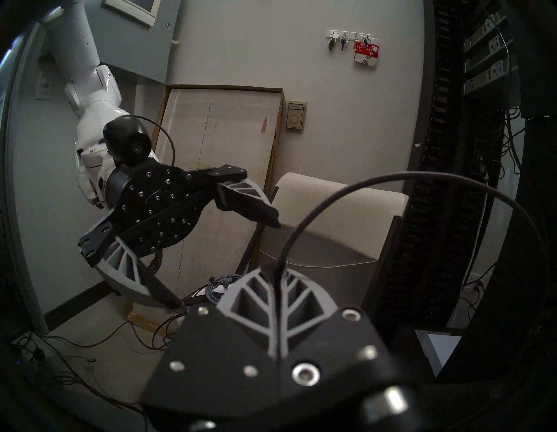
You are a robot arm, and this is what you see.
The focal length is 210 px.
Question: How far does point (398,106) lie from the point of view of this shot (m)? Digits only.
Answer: 0.858

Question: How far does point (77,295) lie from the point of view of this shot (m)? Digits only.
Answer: 0.922

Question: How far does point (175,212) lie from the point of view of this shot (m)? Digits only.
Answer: 0.190

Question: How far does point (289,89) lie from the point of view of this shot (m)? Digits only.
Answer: 0.953

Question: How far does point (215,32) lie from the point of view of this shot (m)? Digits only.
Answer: 0.961

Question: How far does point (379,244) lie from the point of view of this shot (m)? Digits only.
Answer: 0.592

